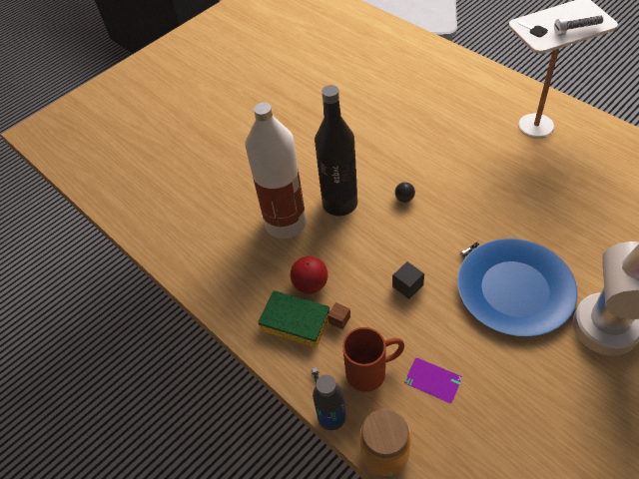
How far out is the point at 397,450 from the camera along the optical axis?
0.903 meters

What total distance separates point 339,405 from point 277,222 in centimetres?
41.4

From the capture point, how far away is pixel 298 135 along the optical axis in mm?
1458

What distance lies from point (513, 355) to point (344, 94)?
30.34 inches

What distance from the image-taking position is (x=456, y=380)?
106.0 cm

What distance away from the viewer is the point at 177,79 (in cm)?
162.2

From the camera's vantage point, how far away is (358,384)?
1044mm

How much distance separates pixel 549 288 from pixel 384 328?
1.034ft

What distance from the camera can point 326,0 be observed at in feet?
5.853

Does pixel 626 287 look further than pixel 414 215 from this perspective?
No

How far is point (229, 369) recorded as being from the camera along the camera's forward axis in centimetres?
208.0

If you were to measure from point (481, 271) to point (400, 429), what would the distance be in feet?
1.277

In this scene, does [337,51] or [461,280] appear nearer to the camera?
[461,280]

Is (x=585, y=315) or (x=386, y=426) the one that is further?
(x=585, y=315)

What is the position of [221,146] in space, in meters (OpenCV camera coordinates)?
(-0.231, -0.219, 1.457)

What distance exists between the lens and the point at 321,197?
1.290 metres

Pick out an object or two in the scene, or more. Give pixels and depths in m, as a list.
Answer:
- jar [384,442]: 0.911 m
- bottle [276,174]: 1.123 m
- cube [338,315]: 1.122 m
- sponge [295,318]: 1.127 m

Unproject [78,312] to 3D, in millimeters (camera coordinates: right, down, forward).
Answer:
(-880, 268, 2267)
